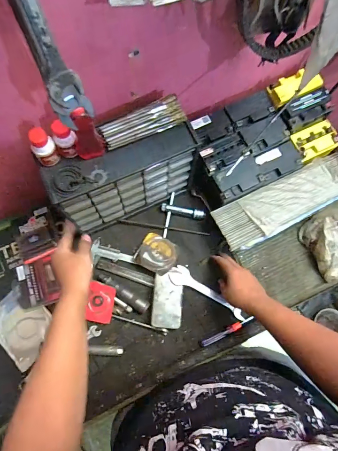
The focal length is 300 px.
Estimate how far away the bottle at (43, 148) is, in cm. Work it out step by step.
Opposite edges: (31, 128), (54, 165)
Actual span ≈ 7.5 cm
Apparent span = √((54 − 31)² + (165 − 128)²) = 44 px
Distance from the camera = focal length × actual span / apparent span = 300 × 7.5 / 44 = 51.1 cm
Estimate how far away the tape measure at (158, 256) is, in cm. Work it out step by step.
Opposite edges: (139, 245), (176, 264)
Actual span ≈ 10.1 cm
Apparent span = √((176 − 139)² + (264 − 245)²) = 42 px
Distance from the camera = focal length × actual span / apparent span = 300 × 10.1 / 42 = 72.1 cm
